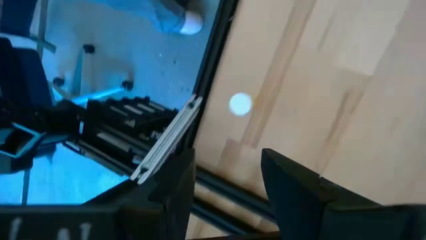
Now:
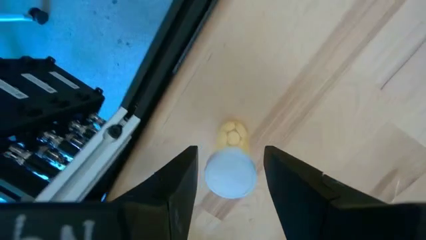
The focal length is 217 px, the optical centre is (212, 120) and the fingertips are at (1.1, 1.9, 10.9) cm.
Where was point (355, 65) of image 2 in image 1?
[301, 41]
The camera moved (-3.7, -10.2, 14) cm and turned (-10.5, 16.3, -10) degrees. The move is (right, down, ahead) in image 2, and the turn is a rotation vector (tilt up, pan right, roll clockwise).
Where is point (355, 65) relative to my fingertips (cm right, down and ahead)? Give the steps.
In image 1: (301, 41)
Lens distortion: small
With the camera's turn undone = (301, 41) rotated by (10.5, -16.3, 10) degrees = (254, 13)
Shift in x = 254 − 355 = -101 px
Pixels from centre = 254 − 212 = 42 px
Depth = (focal length × move right − pixels from centre × move ahead) ÷ shift = (217 × (-3.7) − 42 × 14) ÷ (-101) = (-802.9 − 588) ÷ (-101) = -1390.9 ÷ (-101) = 13.8 cm
Right of the camera = (x − centre x) × depth ÷ focal length = (355 − 212) × 13.8 ÷ 217 = 9.1 cm
Down from the camera = (y − centre y) × depth ÷ focal length = (65 − 120) × 13.8 ÷ 217 = -3.5 cm
From the fingertips = (right, down, depth) − fingertips = (9.1, -3.5, 13.8) − (1.1, 1.9, 10.9) = (8.0, -5.4, 2.9) cm
Between the fingers? no
